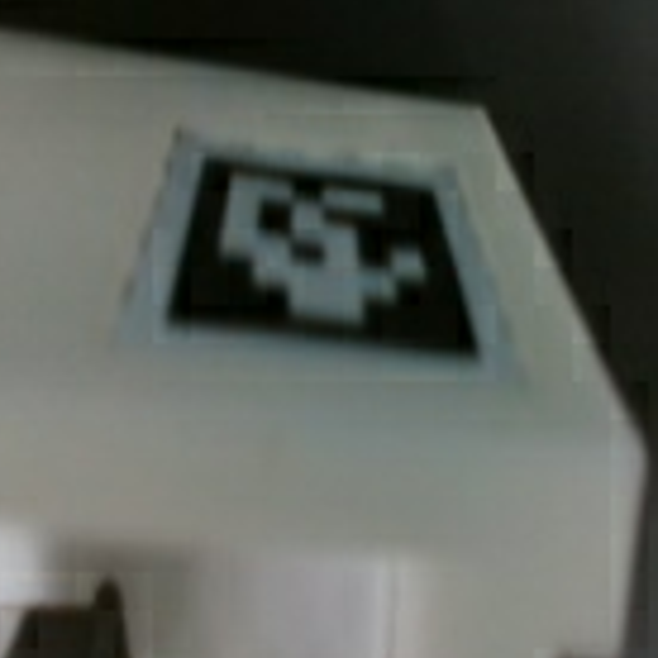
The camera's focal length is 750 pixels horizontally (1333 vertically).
<question>Let me know the depth of the spot at pixel 259,16. Measure in cm.</question>
<answer>8.0 cm</answer>
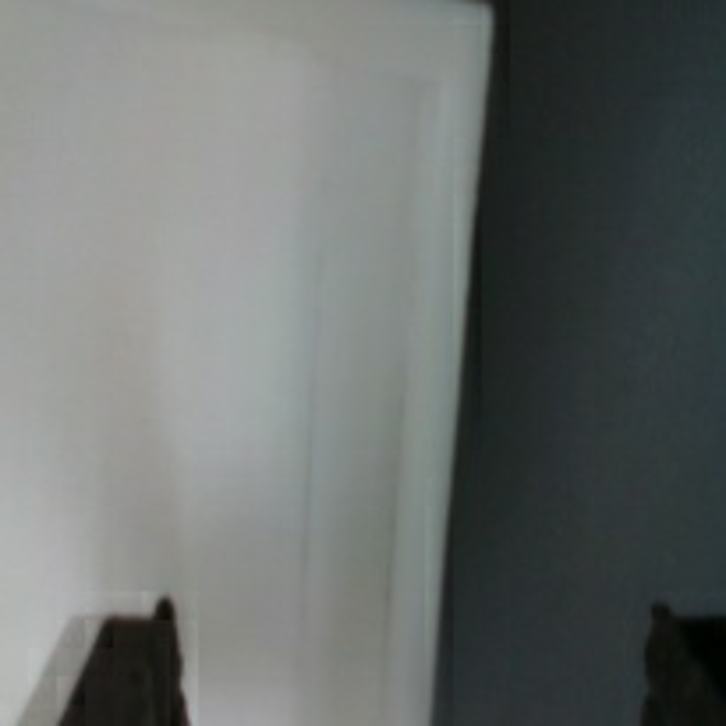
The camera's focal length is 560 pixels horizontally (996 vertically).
<question>Let me know the depth of the spot at pixel 717,207. Measure in cm.</question>
<answer>17.5 cm</answer>
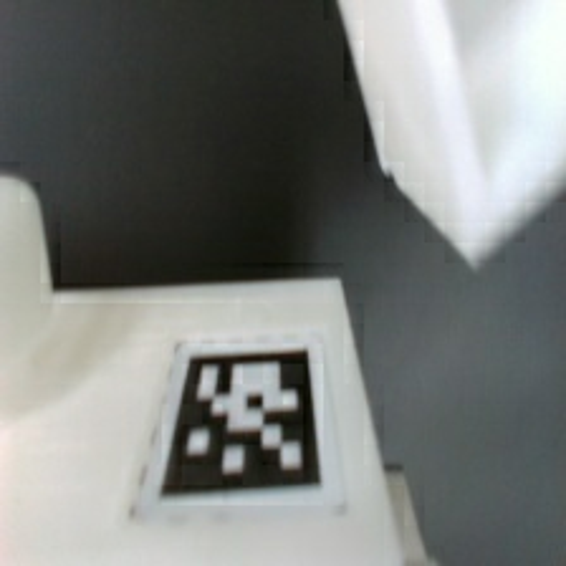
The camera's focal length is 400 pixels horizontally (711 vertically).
<question>Let me know the depth of the spot at pixel 493,415. Measure in cm.</question>
<answer>12.1 cm</answer>
